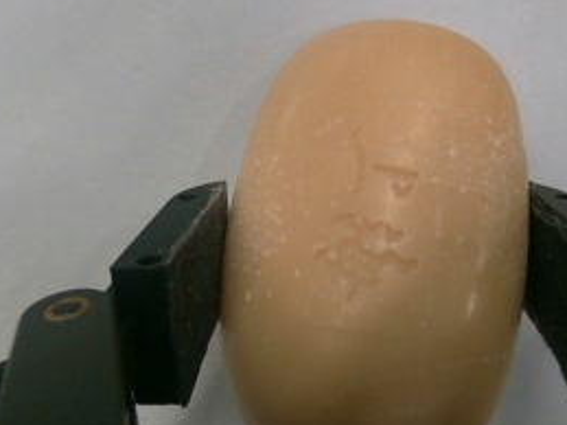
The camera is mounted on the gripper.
Input: Depth to the soap @ column 373, row 250, please.
(1) 1.9 centimeters (2) 7.7 centimeters (3) 3.0 centimeters (4) 4.8 centimeters
Output: 2
Input: Compute the depth of the surface at column 211, row 255 in camera coordinates.
(1) 5.6 centimeters (2) 9.3 centimeters
Output: 2
Input: Can you estimate how far the soap @ column 373, row 250 is from the surface at column 274, row 301?
Output: 1.9 centimeters
